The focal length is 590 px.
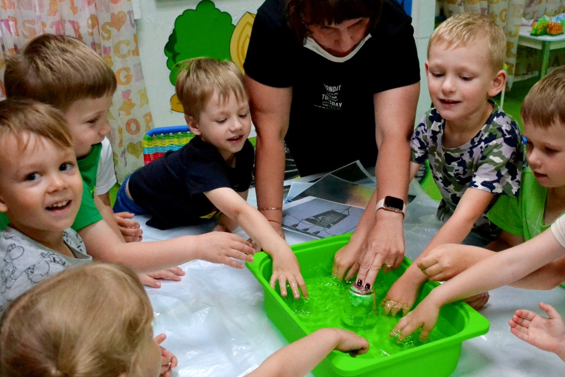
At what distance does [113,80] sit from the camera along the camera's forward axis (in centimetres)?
134

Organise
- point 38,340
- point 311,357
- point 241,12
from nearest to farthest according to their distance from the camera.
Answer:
point 38,340, point 311,357, point 241,12

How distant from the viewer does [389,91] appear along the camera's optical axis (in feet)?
5.07

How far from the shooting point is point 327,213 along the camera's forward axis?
163 centimetres

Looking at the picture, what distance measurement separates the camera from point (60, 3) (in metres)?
2.86

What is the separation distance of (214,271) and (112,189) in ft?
6.61

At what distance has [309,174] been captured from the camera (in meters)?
1.93

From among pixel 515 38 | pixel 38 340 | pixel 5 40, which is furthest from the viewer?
pixel 515 38

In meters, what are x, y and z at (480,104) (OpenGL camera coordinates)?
(0.47, 0.20, -1.38)

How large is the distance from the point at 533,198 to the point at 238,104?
29.7 inches

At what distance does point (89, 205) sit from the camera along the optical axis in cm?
127

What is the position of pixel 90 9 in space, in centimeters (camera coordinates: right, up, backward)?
(-94, 88, -295)

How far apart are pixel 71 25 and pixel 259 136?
1734 millimetres

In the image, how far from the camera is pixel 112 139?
3.20 meters

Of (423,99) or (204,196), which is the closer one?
(204,196)

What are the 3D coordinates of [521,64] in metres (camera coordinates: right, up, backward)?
(1.90, 0.98, -4.59)

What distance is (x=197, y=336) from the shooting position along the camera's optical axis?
3.94 feet

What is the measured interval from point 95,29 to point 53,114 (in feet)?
6.87

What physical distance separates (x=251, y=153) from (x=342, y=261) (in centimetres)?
52

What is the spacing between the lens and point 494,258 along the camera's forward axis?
117 centimetres

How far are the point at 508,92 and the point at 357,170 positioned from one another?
10.6 ft

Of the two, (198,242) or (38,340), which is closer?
(38,340)

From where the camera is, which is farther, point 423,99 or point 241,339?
point 423,99
